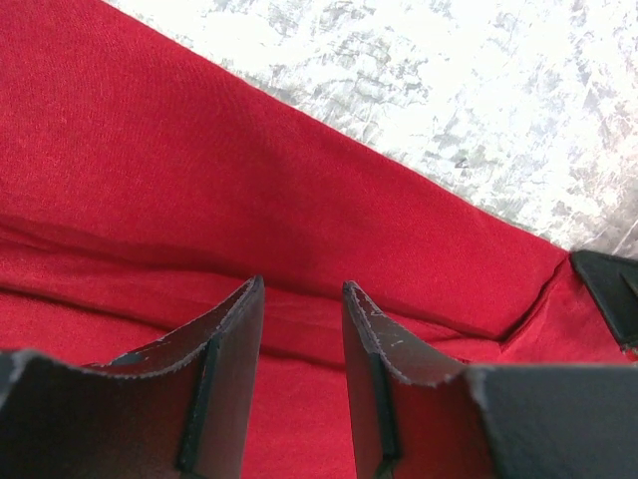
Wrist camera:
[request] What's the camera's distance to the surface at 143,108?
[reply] It's about 153 millimeters away.
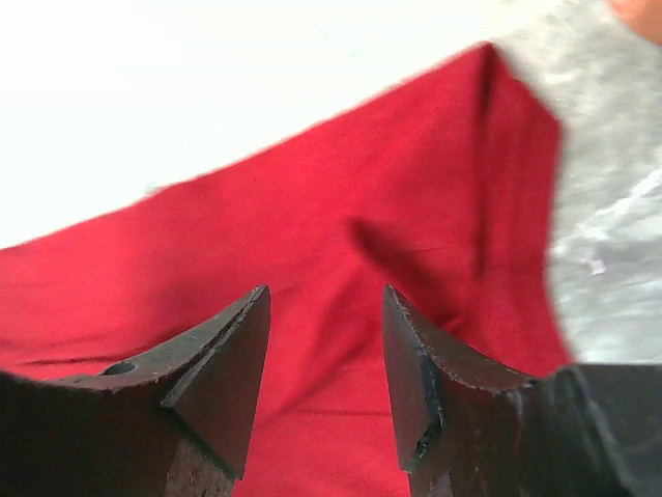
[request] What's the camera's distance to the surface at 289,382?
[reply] It's about 257 millimeters away.
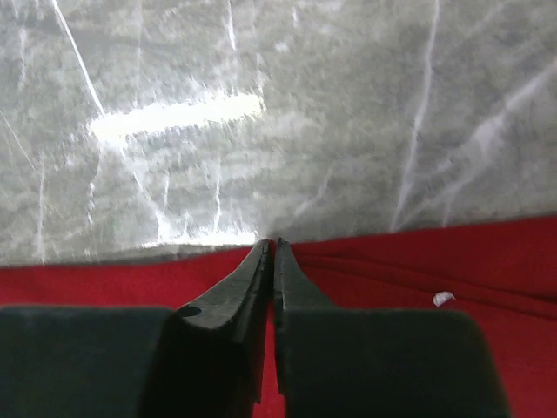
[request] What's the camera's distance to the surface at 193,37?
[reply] It's about 132 millimeters away.
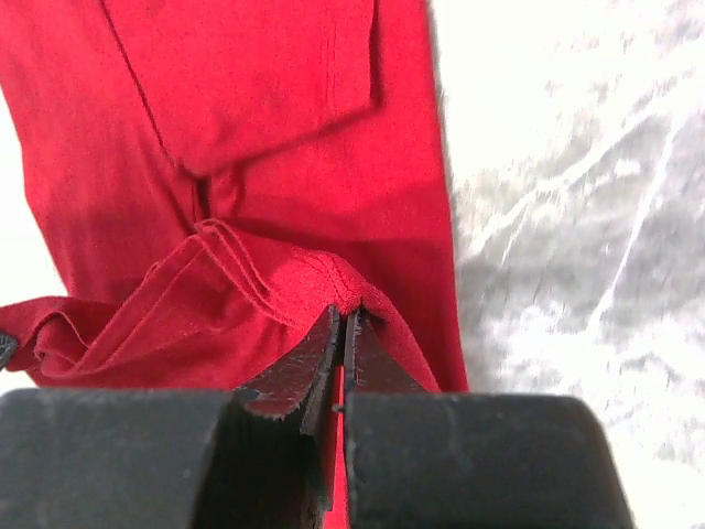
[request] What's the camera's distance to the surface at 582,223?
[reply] It's about 182 millimeters away.
